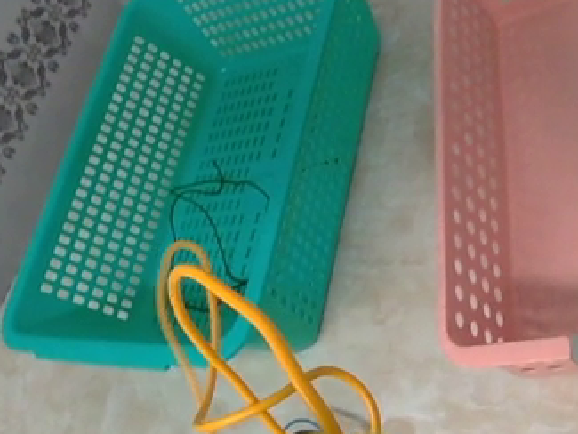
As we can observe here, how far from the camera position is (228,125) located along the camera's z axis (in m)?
0.657

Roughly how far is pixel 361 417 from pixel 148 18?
42.4 cm

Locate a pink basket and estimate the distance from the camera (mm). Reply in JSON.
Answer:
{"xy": [477, 132], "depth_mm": 430}

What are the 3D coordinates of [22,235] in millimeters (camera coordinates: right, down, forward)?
(-316, 22, 859)

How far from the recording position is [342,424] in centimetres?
45.0

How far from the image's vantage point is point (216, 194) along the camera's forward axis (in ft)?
2.042

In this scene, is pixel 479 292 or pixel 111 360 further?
pixel 111 360

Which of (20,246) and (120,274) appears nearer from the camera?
(120,274)

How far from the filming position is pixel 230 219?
596 mm

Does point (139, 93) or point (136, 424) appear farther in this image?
point (139, 93)

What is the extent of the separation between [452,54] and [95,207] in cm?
33.3

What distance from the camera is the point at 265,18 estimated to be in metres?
0.634

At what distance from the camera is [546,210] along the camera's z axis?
41.8 centimetres

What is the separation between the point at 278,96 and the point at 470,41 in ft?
0.718

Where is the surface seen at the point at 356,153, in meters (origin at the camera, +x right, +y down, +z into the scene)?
(0.053, -0.049, 0.543)

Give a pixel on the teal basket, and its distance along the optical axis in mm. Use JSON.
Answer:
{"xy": [310, 77], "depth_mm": 452}

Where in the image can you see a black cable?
[221, 184]

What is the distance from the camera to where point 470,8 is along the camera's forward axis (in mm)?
470

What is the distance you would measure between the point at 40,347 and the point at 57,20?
508 mm

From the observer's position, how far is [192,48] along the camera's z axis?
2.270 ft
